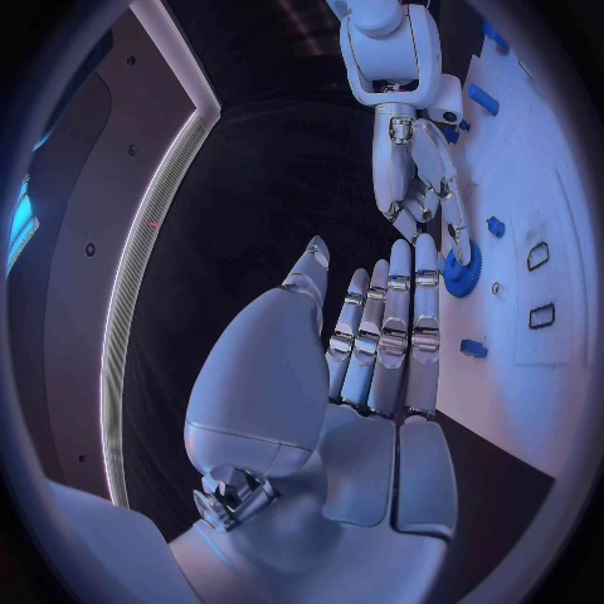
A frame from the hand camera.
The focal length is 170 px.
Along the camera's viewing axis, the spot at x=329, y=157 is 76.1 cm out.
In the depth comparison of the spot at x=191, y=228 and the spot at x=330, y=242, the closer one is the spot at x=330, y=242.
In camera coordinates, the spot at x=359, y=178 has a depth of 72.1 cm.
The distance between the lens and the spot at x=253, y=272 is 76.1 cm.
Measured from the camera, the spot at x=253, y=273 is 76.1 cm away.
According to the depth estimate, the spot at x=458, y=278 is 16.7 cm from the camera.
